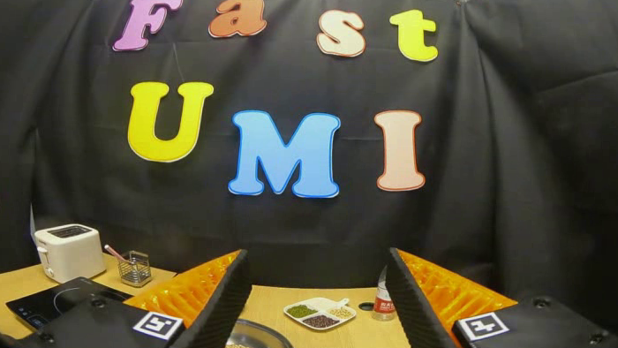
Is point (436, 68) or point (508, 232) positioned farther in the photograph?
point (436, 68)

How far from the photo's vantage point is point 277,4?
0.98 metres

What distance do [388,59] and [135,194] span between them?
3.616ft

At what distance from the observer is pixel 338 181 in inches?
36.41

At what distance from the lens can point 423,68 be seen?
95.8cm

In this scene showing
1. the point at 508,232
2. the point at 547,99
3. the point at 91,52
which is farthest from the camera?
the point at 91,52

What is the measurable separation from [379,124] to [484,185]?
18.07 inches

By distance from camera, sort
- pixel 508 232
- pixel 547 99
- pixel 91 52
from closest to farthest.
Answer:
1. pixel 547 99
2. pixel 508 232
3. pixel 91 52

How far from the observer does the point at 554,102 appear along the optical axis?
1.859 feet

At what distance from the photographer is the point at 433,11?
0.99m

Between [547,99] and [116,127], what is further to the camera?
[116,127]

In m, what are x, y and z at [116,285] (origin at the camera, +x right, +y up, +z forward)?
(-0.563, -0.400, 0.639)

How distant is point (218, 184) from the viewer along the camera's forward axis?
90.9 centimetres

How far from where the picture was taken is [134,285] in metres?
0.66

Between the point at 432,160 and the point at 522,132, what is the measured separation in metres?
0.34

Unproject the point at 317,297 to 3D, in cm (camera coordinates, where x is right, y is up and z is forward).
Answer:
(2.1, -43.5, 80.3)

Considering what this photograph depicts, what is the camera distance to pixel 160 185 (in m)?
0.90

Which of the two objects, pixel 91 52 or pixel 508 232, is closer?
pixel 508 232

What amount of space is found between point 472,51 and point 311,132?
785 mm

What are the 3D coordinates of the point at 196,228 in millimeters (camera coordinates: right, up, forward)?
(-379, -218, 897)

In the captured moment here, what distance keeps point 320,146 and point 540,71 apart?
2.560 ft

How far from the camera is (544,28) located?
0.53m

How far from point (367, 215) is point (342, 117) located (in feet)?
1.25
